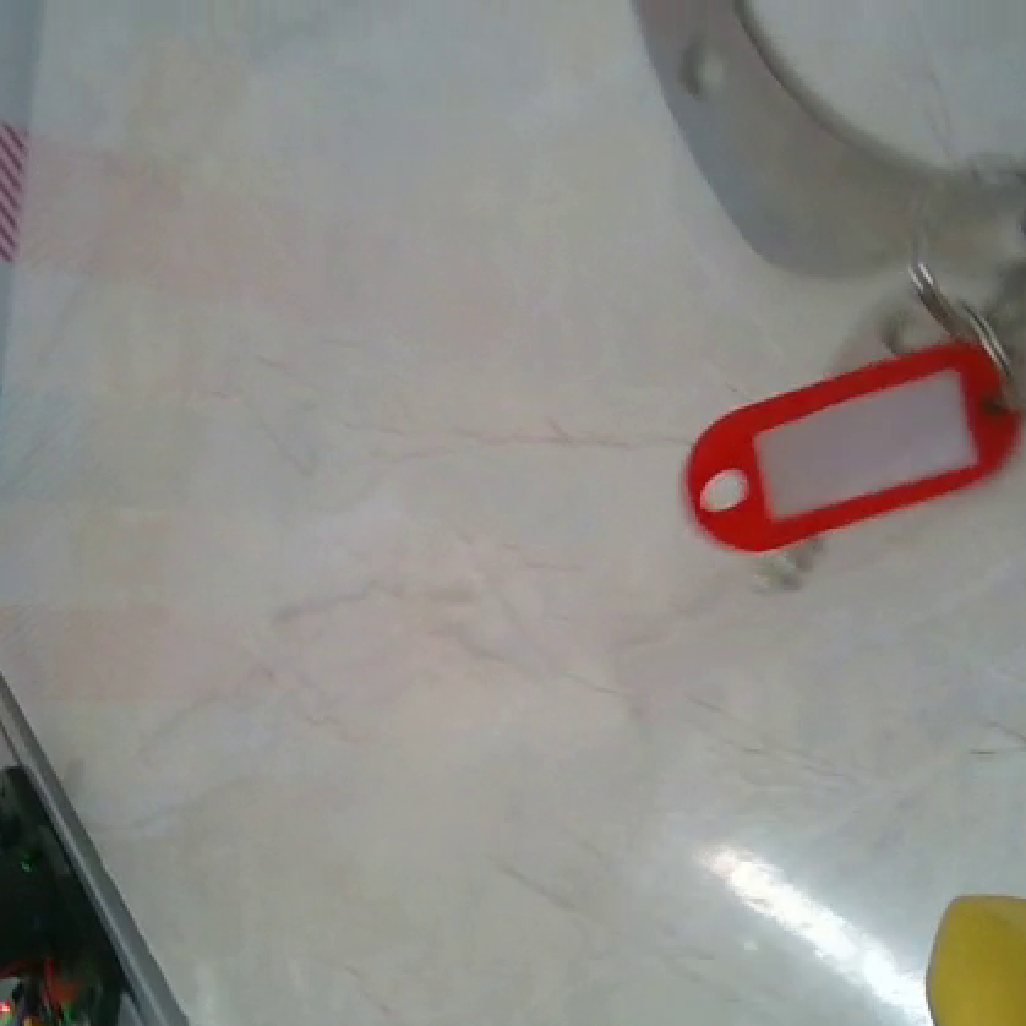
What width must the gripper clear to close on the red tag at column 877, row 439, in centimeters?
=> 2.1 cm
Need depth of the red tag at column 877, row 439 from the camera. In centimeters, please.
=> 15.4 cm
